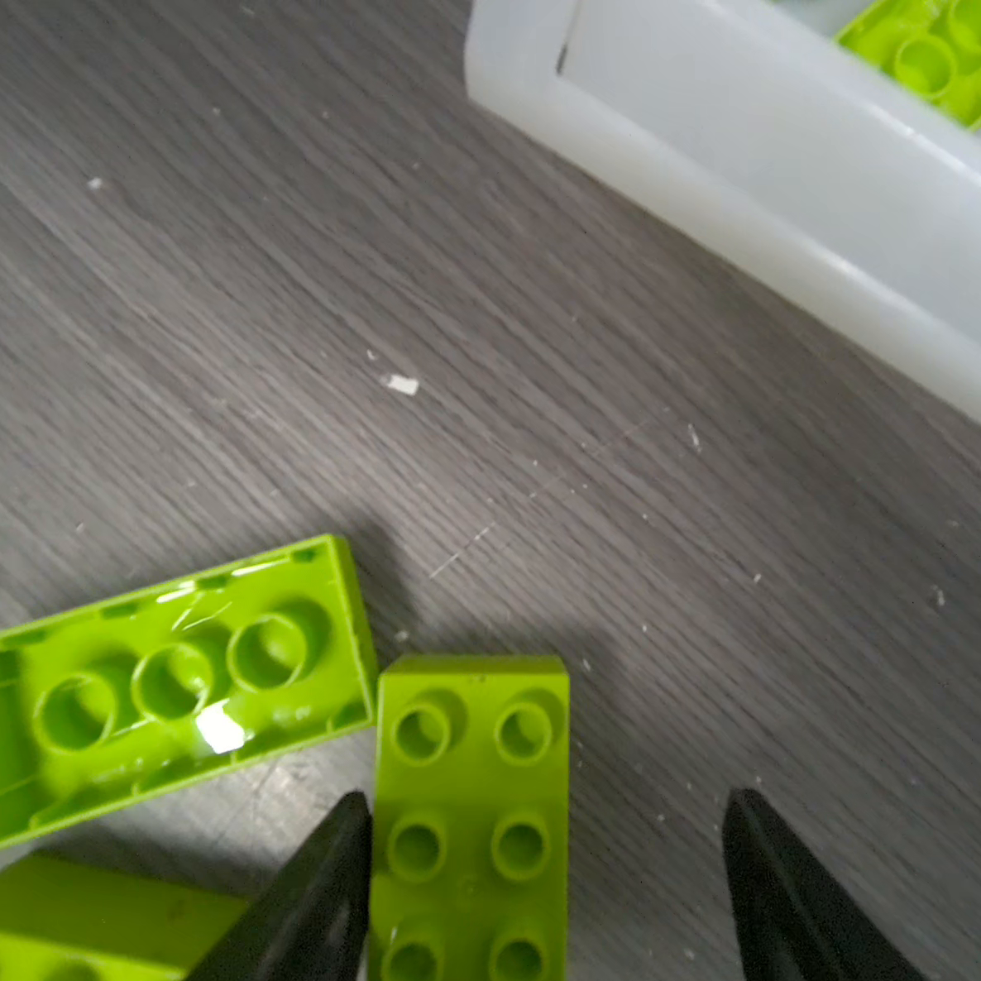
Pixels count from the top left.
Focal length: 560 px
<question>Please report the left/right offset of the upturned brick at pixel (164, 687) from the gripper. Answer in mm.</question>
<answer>left: 68 mm</answer>
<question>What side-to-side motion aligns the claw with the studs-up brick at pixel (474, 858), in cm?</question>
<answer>left: 1.2 cm</answer>
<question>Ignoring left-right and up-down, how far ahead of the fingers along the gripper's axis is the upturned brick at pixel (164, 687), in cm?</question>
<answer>1.3 cm</answer>
